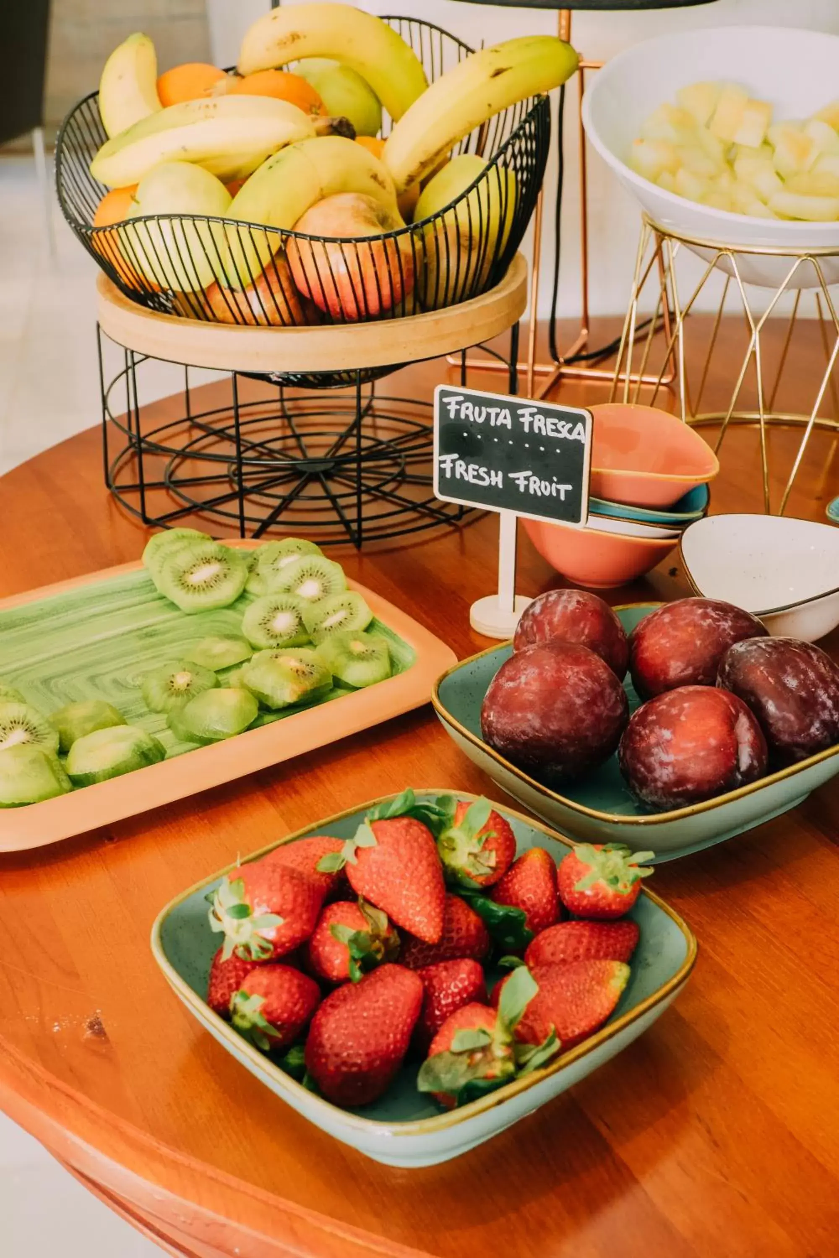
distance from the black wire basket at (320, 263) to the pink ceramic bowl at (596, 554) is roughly 0.225 meters
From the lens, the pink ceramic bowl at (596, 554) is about 1.058 meters away.
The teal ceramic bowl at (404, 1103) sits 0.750 meters from the camera.
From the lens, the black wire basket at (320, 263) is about 1.028 meters away.
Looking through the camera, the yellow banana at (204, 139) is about 1.054 meters away.
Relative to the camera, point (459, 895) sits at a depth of 0.794 meters.
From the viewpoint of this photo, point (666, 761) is 0.843 meters away.
